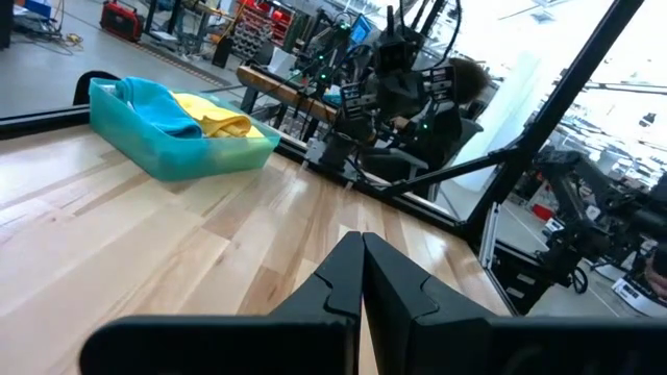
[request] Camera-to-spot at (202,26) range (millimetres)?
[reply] 4761 mm
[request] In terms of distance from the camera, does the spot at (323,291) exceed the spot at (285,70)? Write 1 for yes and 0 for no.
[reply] 0
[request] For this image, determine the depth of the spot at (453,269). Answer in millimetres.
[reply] 619 mm
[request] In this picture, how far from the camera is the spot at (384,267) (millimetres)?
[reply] 79 mm
